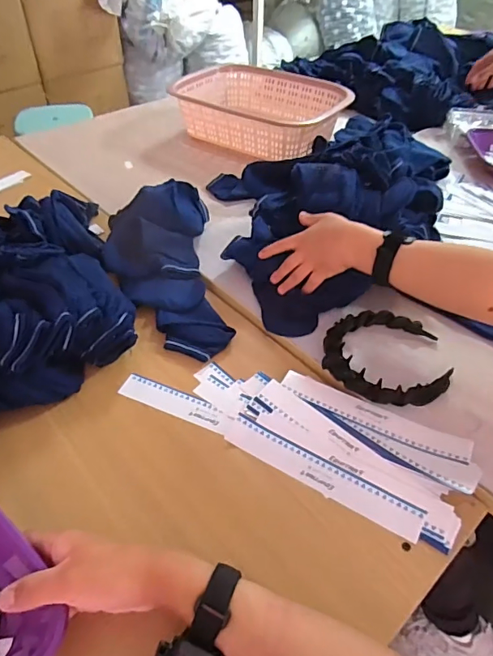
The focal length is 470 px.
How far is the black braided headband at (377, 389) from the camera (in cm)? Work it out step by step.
Endpoints: (323, 368), (452, 368)
True span ≈ 16.2 cm
Span in the image = 452 − 323 = 129 px
Distance = focal length × true span ÷ span in the image = 470 × 16.2 ÷ 129 = 59.0 cm
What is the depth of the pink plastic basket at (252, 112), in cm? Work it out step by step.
Endpoints: (170, 91), (334, 128)
True span ≈ 37.7 cm
Span in the image = √((334 − 170)² + (128 − 91)²) = 168 px
Distance = focal length × true span ÷ span in the image = 470 × 37.7 ÷ 168 = 105.5 cm
